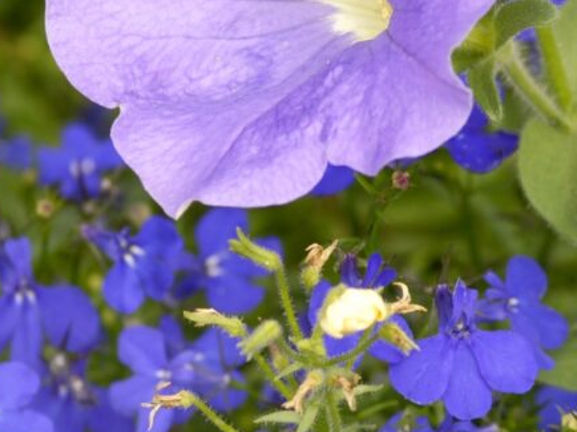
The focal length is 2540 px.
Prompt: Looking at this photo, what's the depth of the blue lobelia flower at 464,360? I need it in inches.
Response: 12.3 in

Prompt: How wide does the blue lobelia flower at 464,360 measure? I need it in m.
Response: 0.017 m

